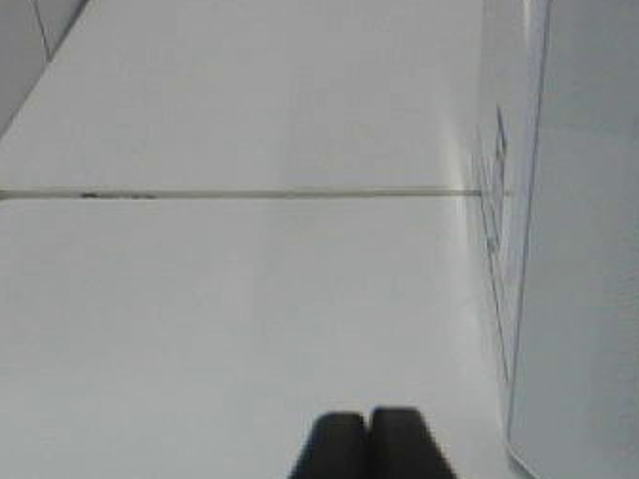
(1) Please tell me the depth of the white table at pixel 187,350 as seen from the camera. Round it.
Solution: 53cm.
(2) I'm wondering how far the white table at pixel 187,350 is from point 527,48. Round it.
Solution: 28cm.
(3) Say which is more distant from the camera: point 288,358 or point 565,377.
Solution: Point 288,358.
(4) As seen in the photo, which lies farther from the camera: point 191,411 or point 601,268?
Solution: Point 191,411.
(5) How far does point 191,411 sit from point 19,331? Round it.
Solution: 13cm.
